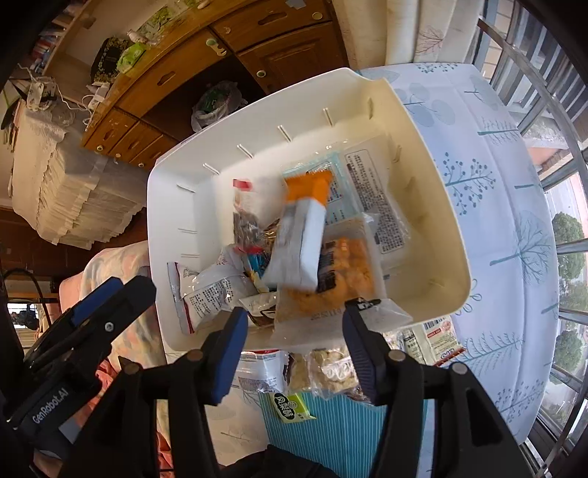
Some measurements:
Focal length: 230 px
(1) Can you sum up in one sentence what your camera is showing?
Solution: My black gripper is above a white plastic bin holding assorted packaged items, on a table with a blue-patterned cloth, with more packets lying just outside the bin.
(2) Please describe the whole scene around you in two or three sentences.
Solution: I'm looking down at a white bin of plastic-wrapped packages, including a blurry orange-and-white item, with my black gripper fingers reaching in from the bottom of the view. More packets lie on the table beside the bin, which sits on a pale cloth printed with blue plants. Wooden drawers are visible beyond the table, and a window with metal bars is on the right.
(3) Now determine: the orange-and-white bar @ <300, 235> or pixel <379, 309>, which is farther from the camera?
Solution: The orange-and-white bar @ <300, 235>, by depth.
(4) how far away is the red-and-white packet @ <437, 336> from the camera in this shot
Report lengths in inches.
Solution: 7.6 inches.
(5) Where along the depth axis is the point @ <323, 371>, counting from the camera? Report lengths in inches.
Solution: I'd estimate 7.1 inches.
